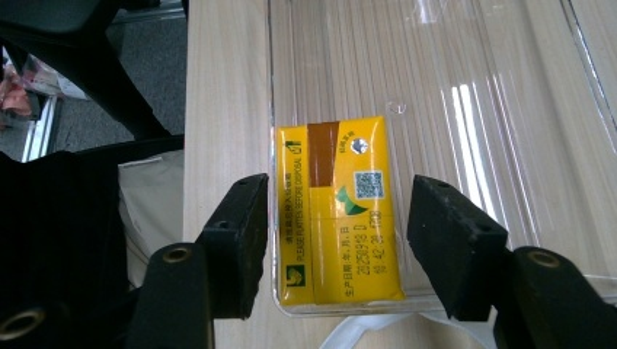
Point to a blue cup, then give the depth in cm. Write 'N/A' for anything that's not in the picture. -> N/A
Compute the depth of the carton in camera coordinates. Answer in cm. Write 'N/A' for anything that's not in the picture. -> About 10.6cm
